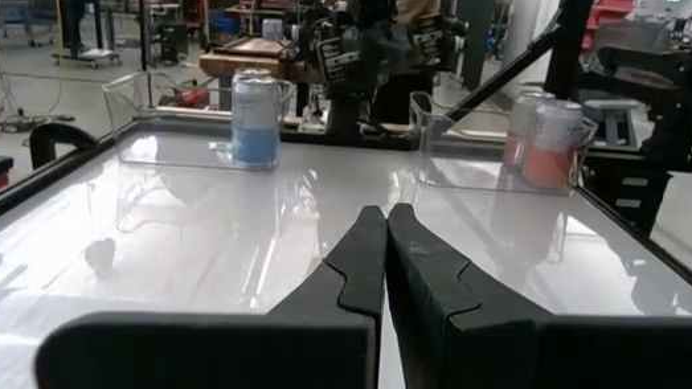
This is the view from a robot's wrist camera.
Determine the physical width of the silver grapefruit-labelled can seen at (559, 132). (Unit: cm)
Roughly 6.3 centimeters

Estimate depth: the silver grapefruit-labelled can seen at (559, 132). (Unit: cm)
Roughly 61.0 centimeters

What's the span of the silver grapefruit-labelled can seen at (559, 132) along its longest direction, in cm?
Roughly 13.1 centimeters

